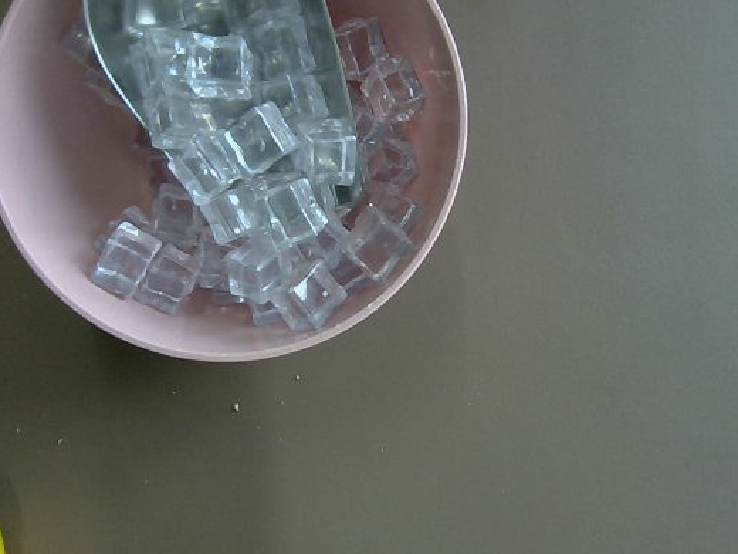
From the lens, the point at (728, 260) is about 36.6 cm away.
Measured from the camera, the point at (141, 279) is 30.3 cm away.
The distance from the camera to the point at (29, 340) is 36.6 cm.
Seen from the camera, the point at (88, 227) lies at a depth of 31.6 cm.
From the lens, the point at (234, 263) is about 28.9 cm away.
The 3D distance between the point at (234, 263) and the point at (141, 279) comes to 4.9 cm.
